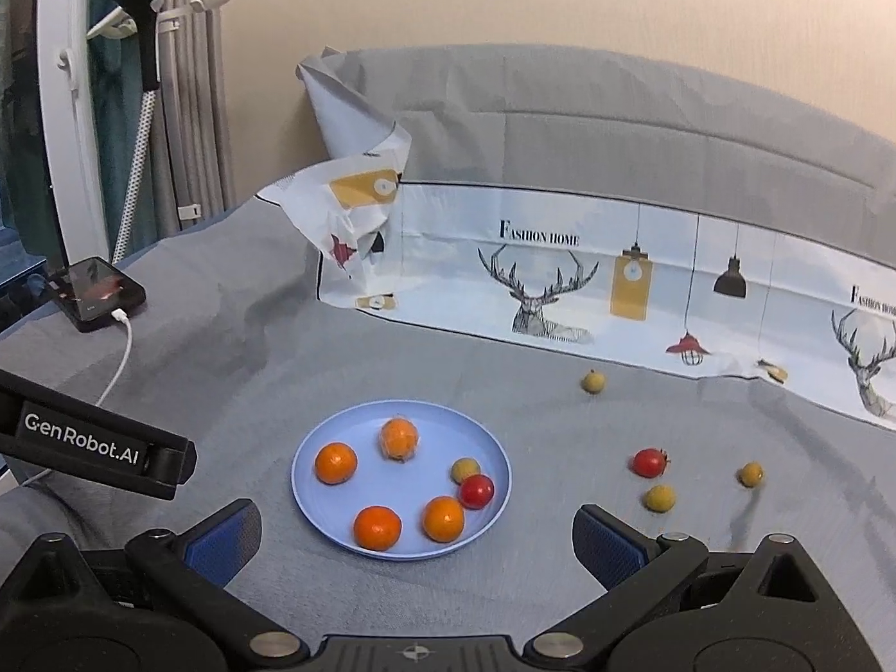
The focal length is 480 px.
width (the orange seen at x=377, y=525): 1.5 inches.
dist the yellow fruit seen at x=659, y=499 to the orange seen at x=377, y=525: 10.1 inches.
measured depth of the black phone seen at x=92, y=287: 15.6 inches.
